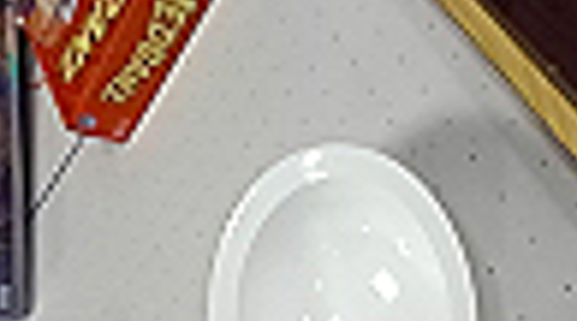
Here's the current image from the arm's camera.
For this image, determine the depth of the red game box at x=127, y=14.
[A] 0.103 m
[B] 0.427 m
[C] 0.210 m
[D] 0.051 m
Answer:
[B]
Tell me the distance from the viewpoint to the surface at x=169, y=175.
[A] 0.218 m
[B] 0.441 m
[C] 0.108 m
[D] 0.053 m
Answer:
[B]
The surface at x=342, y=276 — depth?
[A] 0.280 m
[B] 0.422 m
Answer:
[A]
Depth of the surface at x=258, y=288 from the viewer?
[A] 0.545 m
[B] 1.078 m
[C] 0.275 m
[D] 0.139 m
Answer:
[C]
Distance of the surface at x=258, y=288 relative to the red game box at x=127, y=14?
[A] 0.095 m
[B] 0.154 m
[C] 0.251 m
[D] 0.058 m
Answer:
[C]
